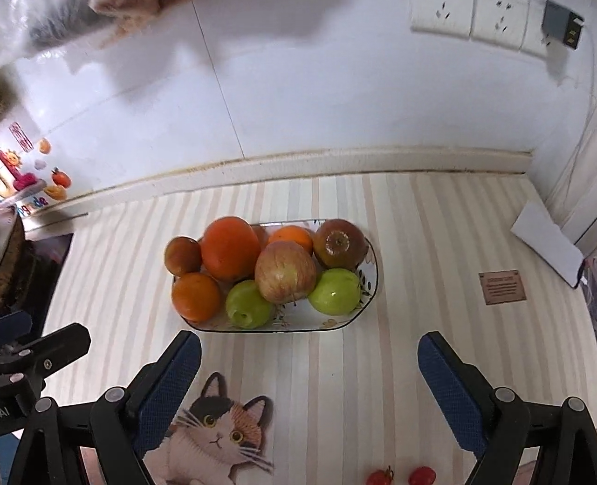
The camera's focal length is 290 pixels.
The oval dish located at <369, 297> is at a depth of 329 mm.
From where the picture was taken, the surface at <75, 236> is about 526 mm away.
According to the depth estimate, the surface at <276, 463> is 254 mm from the camera.
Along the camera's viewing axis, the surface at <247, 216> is 467 mm out.
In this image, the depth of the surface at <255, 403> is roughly 301 mm.
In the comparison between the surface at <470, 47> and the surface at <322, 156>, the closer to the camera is the surface at <470, 47>.
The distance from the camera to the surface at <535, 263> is 336 mm.
